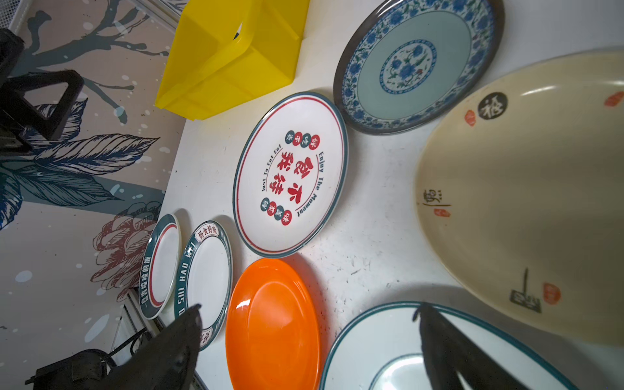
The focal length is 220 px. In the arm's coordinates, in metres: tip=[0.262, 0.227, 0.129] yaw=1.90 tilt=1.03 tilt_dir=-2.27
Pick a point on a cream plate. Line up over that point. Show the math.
Cream plate: pixel (521, 177)
Going straight down, the gripper lands at: (393, 300)
Gap right in the picture ≈ 0.091 m
Gap up in the picture ≈ 0.074 m
Picture right, in the arm's axes = (cos(yaw), sin(yaw)) = (cos(1.90), sin(1.90)) = (-0.323, 0.946)
Picture up, in the arm's axes = (-sin(yaw), cos(yaw)) = (-0.946, -0.323)
Move = gap right · picture right + gap up · picture up = 0.091 · (-0.323, 0.946) + 0.074 · (-0.946, -0.323) = (-0.099, 0.062) m
Target = tip + move = (0.262, 0.227) + (-0.099, 0.062) = (0.163, 0.289) m
Length of the move = √((-0.099)² + 0.062²) = 0.117 m
Lined up before moving (within 0.02 m)? 0.117 ≥ 0.02, so no
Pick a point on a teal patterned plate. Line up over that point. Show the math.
Teal patterned plate: pixel (419, 52)
Going straight down, the gripper lands at: (393, 300)
Gap right in the picture ≈ 0.051 m
Gap up in the picture ≈ 0.209 m
Picture right, in the arm's axes = (cos(yaw), sin(yaw)) = (cos(1.90), sin(1.90)) = (-0.323, 0.946)
Picture up, in the arm's axes = (-sin(yaw), cos(yaw)) = (-0.946, -0.323)
Move = gap right · picture right + gap up · picture up = 0.051 · (-0.323, 0.946) + 0.209 · (-0.946, -0.323) = (-0.214, -0.019) m
Target = tip + move = (0.262, 0.227) + (-0.214, -0.019) = (0.048, 0.208) m
Length of the move = √((-0.214)² + (-0.019)²) = 0.215 m
Lined up before moving (within 0.02 m)? 0.215 ≥ 0.02, so no
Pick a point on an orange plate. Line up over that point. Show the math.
Orange plate: pixel (271, 327)
Going straight down, the gripper lands at: (393, 300)
Gap right in the picture ≈ -0.153 m
Gap up in the picture ≈ -0.034 m
Picture right, in the arm's axes = (cos(yaw), sin(yaw)) = (cos(1.90), sin(1.90)) = (-0.323, 0.946)
Picture up, in the arm's axes = (-sin(yaw), cos(yaw)) = (-0.946, -0.323)
Move = gap right · picture right + gap up · picture up = -0.153 · (-0.323, 0.946) + (-0.034) · (-0.946, -0.323) = (0.082, -0.134) m
Target = tip + move = (0.262, 0.227) + (0.082, -0.134) = (0.344, 0.093) m
Length of the move = √(0.082² + (-0.134)²) = 0.157 m
Lined up before moving (within 0.02 m)? 0.157 ≥ 0.02, so no
